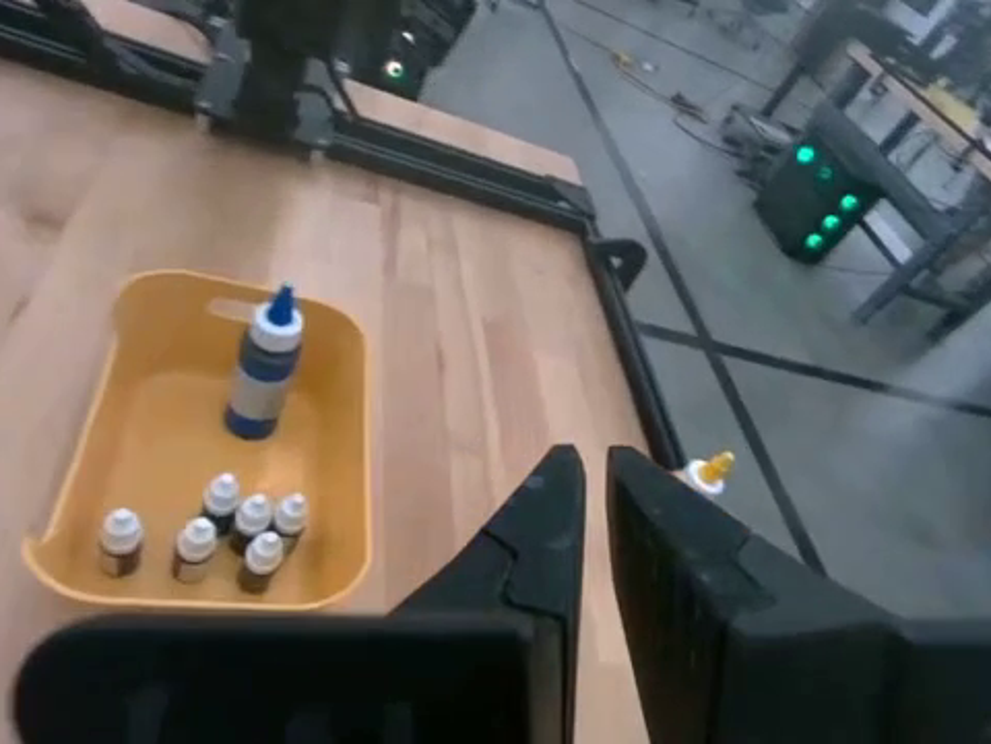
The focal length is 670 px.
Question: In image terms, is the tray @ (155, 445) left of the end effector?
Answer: yep

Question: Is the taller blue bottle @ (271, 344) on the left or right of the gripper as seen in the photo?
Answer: To line up with the taller blue bottle @ (271, 344), the gripper must shift left.

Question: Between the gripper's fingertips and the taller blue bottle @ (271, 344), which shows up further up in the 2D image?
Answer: In the 2D image, the taller blue bottle @ (271, 344) appears further up.

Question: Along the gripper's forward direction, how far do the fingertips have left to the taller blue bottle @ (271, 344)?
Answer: The fingertips would come level with the taller blue bottle @ (271, 344) after a forward move of 0.263 m.

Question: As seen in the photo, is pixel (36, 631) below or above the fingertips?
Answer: Pixel (36, 631) appears below the fingertips in the photo.

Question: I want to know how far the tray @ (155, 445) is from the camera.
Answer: From where the picture was taken, the tray @ (155, 445) is about 0.399 m away.

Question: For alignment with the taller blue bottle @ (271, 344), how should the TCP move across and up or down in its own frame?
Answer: Aligning the claw with the taller blue bottle @ (271, 344) in the gripper's frame takes 0.147 m to the left and 0.063 m down.

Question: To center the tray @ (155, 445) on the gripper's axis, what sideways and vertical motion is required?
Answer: The sideways and vertical offset from the gripper's axis to the tray @ (155, 445) is 0.224 m to the left and 0.126 m down.

